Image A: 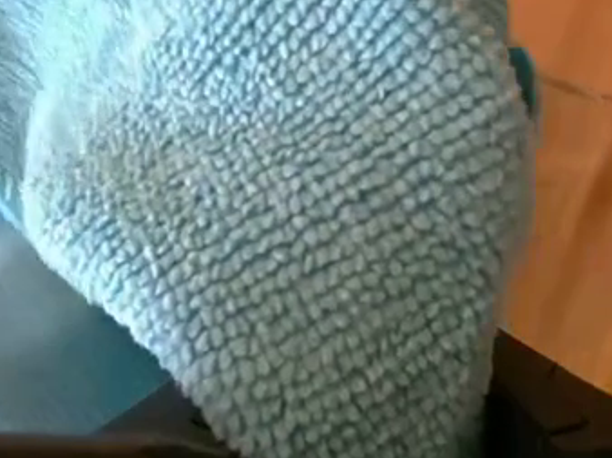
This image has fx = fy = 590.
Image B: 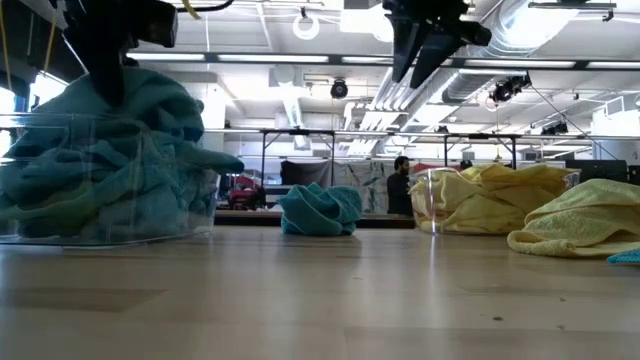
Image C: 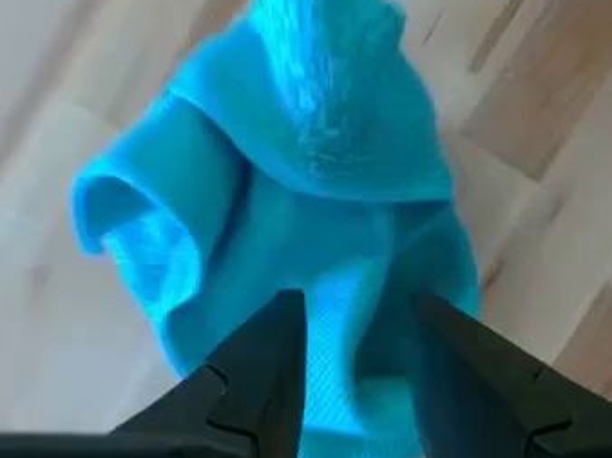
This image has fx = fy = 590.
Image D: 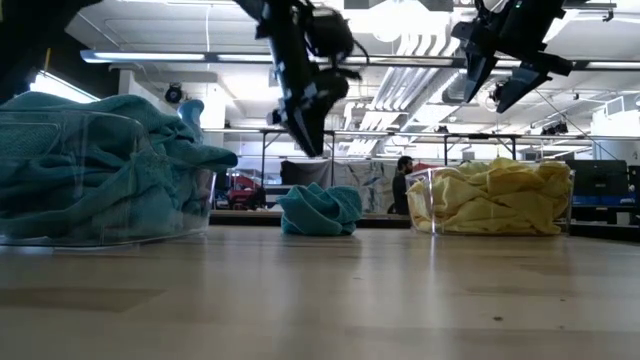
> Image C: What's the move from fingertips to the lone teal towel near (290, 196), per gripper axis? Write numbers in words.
Two centimetres to the left, one centimetre up and six centimetres forward
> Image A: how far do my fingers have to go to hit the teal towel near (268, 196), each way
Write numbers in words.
One centimetre to the left, three centimetres up and three centimetres back
